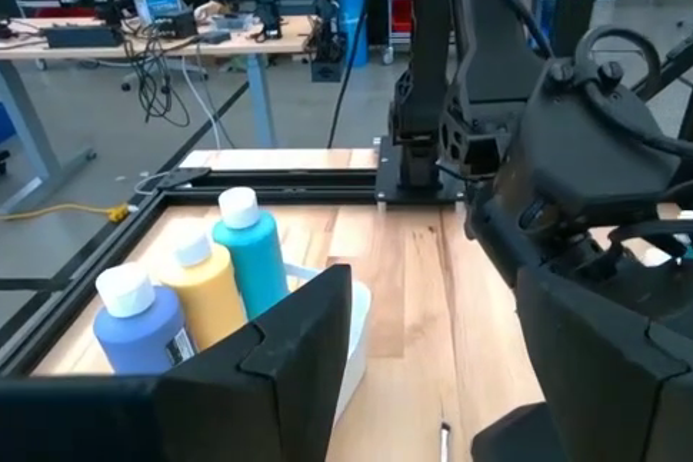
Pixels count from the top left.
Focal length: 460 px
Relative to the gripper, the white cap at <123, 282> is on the left.
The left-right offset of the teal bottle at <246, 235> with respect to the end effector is twelve centimetres left.
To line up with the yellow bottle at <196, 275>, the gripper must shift left.
